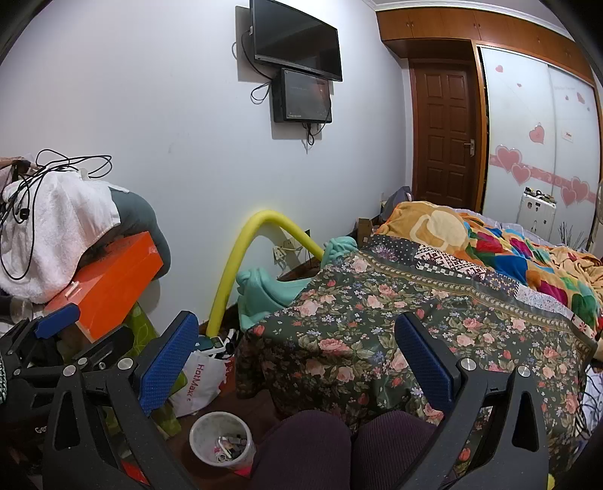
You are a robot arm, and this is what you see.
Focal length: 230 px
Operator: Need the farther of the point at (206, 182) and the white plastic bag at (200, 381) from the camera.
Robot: The point at (206, 182) is the farther one.
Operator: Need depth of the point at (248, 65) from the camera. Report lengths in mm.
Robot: It's about 829 millimeters away.
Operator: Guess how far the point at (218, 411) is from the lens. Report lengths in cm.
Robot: Looks like 71.1 centimeters.
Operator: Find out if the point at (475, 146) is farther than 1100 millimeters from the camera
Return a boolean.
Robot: true
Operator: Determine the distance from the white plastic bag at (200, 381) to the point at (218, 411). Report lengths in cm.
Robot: ~15.1 centimeters
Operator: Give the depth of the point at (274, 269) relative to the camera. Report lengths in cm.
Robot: Maybe 133.7 centimeters.
